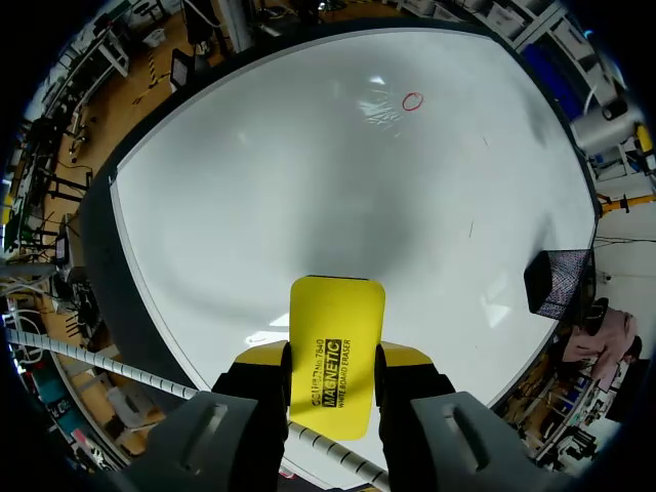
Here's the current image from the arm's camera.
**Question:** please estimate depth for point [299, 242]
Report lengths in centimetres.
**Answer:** Close to 18.4 centimetres.

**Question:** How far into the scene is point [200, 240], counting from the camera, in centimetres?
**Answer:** Point [200, 240] sits about 17.7 centimetres away.

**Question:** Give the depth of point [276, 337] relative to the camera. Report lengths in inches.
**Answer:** 7.1 inches or so.

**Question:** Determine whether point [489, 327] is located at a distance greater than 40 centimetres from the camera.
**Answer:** No.

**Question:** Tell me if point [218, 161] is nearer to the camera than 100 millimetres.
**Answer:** No.

